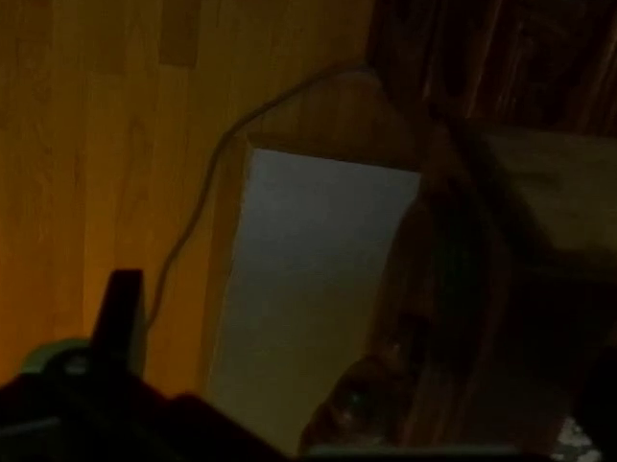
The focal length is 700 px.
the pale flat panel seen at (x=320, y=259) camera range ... 851 mm
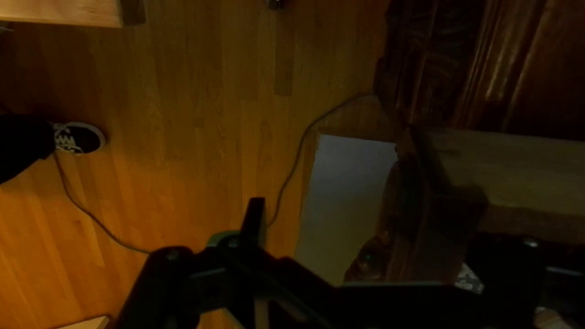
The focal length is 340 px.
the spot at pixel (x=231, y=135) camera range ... 1167 mm
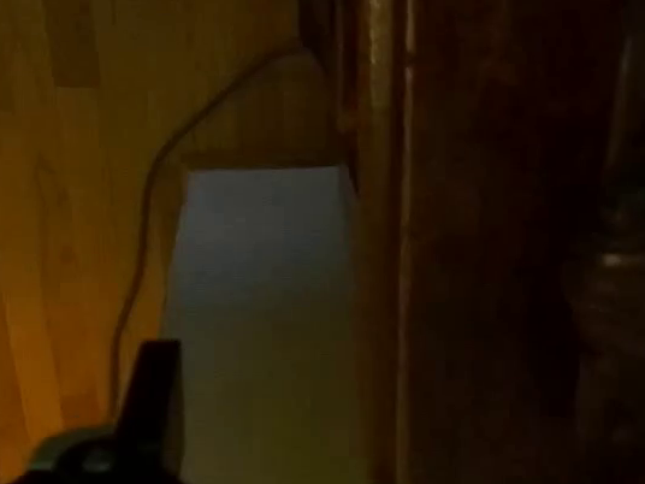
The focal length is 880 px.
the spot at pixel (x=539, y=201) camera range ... 259 mm
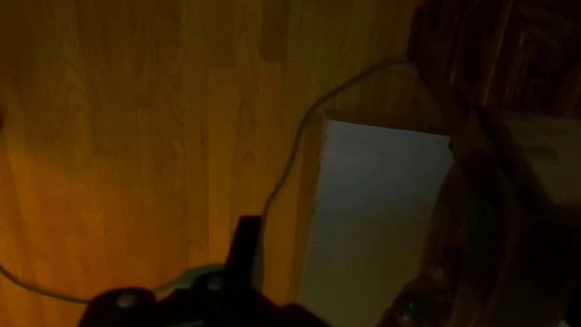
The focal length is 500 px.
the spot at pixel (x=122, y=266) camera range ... 1404 mm
